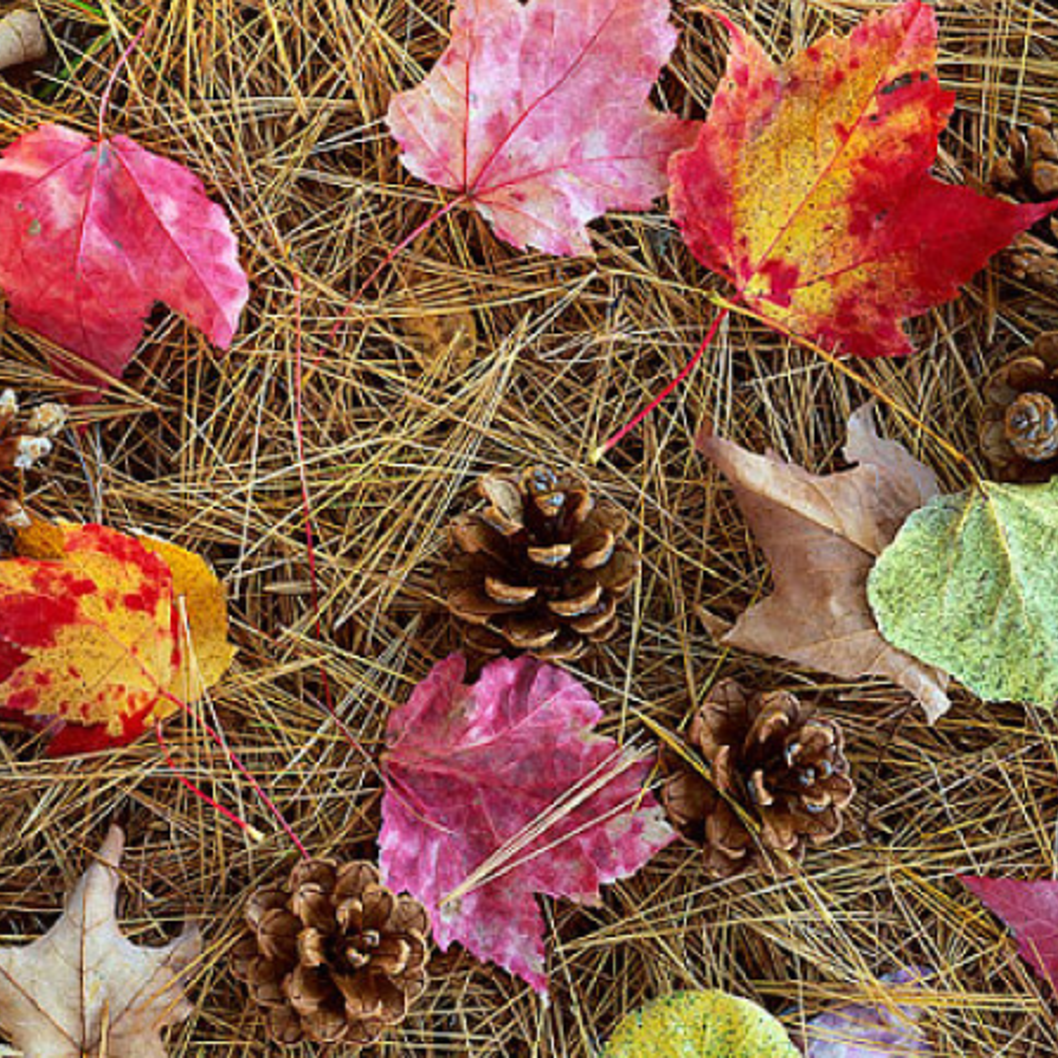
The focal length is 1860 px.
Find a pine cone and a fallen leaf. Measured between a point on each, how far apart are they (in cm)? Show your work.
Pine cone: at (538, 566), depth: about 42.9 cm
Fallen leaf: at (510, 805), depth: about 43.2 cm
Offset in the image plane: about 5.6 cm
Depth offset = 43.2 - 42.9 = 0.3 cm
Total distance = sqrt(offset in the image plane^2 + depth offset^2) = sqrt(5.6^2 + 0.3^2) = 5.6 cm
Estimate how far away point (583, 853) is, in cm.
43.1
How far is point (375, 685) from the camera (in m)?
0.445
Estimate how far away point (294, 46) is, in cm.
45.1
